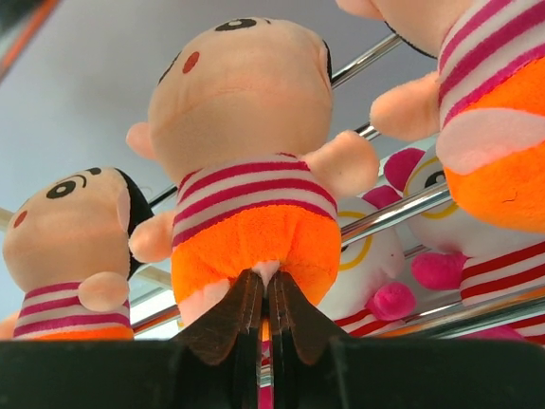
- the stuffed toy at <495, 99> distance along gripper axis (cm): 0.8
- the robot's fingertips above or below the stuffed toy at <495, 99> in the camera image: below
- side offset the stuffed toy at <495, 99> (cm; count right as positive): 6.4
